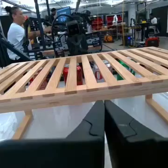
Which is further off, the table seen at (x=73, y=94) or the point at (x=23, y=122)? Tell me briefly. Answer: the point at (x=23, y=122)
Which is further off, the point at (x=21, y=153) or the point at (x=12, y=138)? Tell me briefly. Answer: the point at (x=12, y=138)
Which is further off, the point at (x=100, y=104) or the point at (x=156, y=22)? Tell me briefly. Answer: the point at (x=156, y=22)
Which is further off, the point at (x=16, y=105) or the point at (x=136, y=19)? Tell me briefly. Answer: the point at (x=136, y=19)
Estimate how far the table seen at (x=73, y=94) lies from the point at (x=156, y=22) in the physical scene. Report lengths in mm. Tell me briefly. Answer: Looks like 5617 mm.
How long would a straight line from the point at (x=16, y=105) to the point at (x=23, y=122) be? Report lengths in mm. Tell me briefly. Answer: roughly 288 mm
